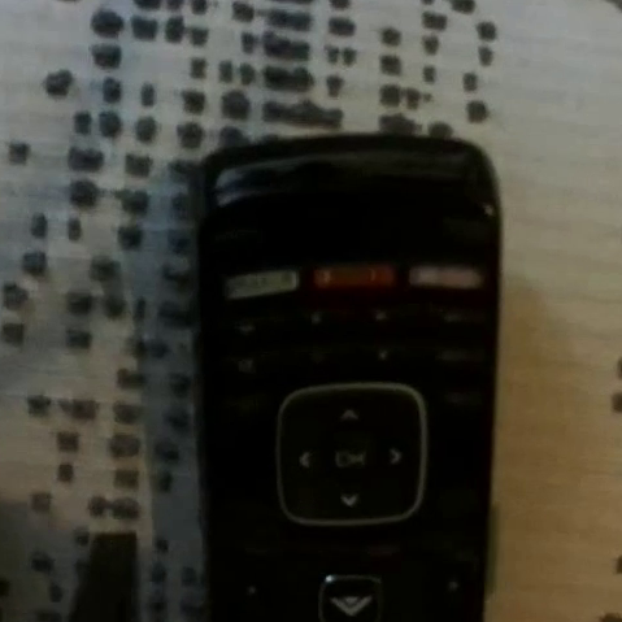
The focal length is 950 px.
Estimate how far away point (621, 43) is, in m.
0.197
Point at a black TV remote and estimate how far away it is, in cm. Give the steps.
Pixel: (349, 230)
Opposite edges: (201, 453), (491, 453)
Size in the image = 491 − 201 = 290 px
True size ≈ 5.2 cm
Distance from the camera = focal length × true size ÷ size in the image = 950 × 5.2 ÷ 290 = 17.0 cm
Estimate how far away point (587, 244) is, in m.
0.188
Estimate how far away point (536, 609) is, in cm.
19.9
